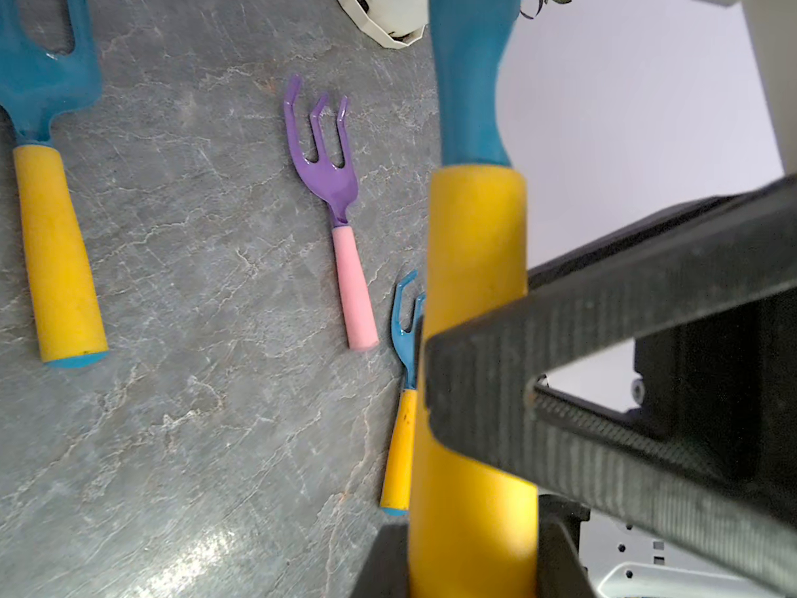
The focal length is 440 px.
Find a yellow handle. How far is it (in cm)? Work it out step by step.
Pixel: (59, 272)
Edges: (35, 144), (77, 365)
Apparent size = √((77 − 35)² + (365 − 144)²) = 225 px
Physical size ≈ 10.3 cm
Depth = focal length × physical size ÷ apparent size = 440 × 10.3 ÷ 225 = 20.1 cm
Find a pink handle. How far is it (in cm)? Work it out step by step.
Pixel: (356, 302)
Edges: (343, 225), (365, 349)
Apparent size = √((365 − 343)² + (349 − 225)²) = 126 px
Physical size ≈ 10.0 cm
Depth = focal length × physical size ÷ apparent size = 440 × 10.0 ÷ 126 = 34.9 cm
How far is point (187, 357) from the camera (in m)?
0.273
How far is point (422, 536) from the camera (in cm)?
7.2
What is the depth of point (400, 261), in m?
0.458
